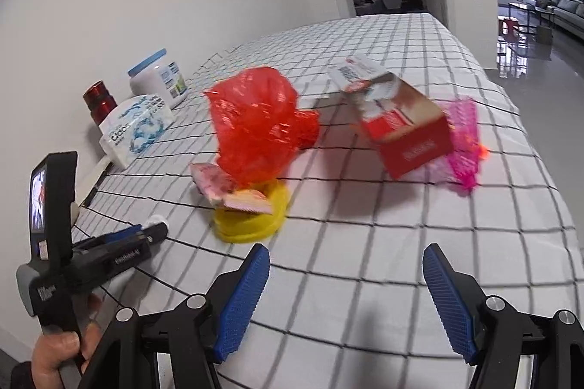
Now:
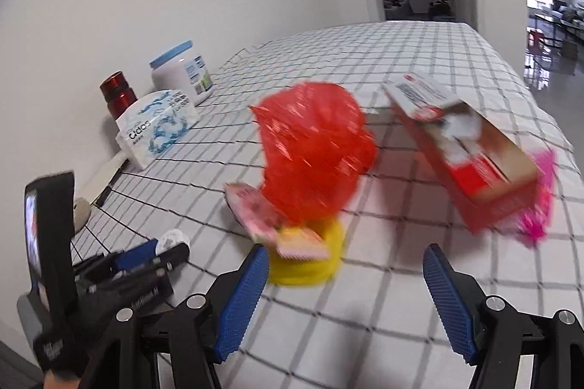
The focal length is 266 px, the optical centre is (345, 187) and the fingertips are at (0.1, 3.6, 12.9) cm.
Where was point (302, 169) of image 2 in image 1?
[244, 136]
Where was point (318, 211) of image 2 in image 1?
[261, 173]
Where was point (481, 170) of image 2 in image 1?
[391, 120]
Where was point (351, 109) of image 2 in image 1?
[282, 84]
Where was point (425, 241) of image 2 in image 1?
[361, 197]
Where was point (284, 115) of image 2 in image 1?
[230, 96]
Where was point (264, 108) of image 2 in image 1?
[214, 92]
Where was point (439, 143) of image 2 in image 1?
[360, 106]
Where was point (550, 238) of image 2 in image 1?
[485, 188]
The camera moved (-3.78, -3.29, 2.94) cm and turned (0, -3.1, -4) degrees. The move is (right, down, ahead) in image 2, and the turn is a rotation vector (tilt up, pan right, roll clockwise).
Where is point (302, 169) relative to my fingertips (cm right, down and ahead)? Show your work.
Match in image 1: (244, 136)
Lens distortion: too large to triangulate
Depth ≈ 16.5 cm
Right of the camera = (x - centre x) · depth / focal length = (302 - 345) · 16.5 / 266 = -2.7 cm
Down from the camera = (y - centre y) · depth / focal length = (169 - 187) · 16.5 / 266 = -1.1 cm
From the fingertips = (right, down, depth) - fingertips = (-2.7, -1.1, 16.5) - (0.1, 3.6, 12.9) = (-2.8, -4.7, 3.6) cm
Between the fingers? no
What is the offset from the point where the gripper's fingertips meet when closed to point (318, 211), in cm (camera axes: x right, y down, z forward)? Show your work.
Match in image 1: (261, 173)
Lens distortion: small
Corrected for the turn = (261, 173) rotated by (0, 3.1, 4) degrees = (278, 168)
Parallax in y = 168 - 211 = -43 px
Pixels from centre = 168 - 187 = -19 px
Depth = (focal length · move down - pixels from centre · move ahead) / parallax = (266 · (-3.29) - (-19) · 2.94) / (-43) = (-875.14 - (-55.86)) / (-43) = -819.28 / (-43) = 19.1 cm
Right of the camera = (x - centre x) · depth / focal length = (318 - 345) · 19.1 / 266 = -1.9 cm
Down from the camera = (y - centre y) · depth / focal length = (211 - 187) · 19.1 / 266 = 1.7 cm
From the fingertips = (right, down, depth) - fingertips = (-1.9, 1.7, 19.1) - (0.1, 3.6, 12.9) = (-2.0, -1.9, 6.2) cm
Between the fingers? no
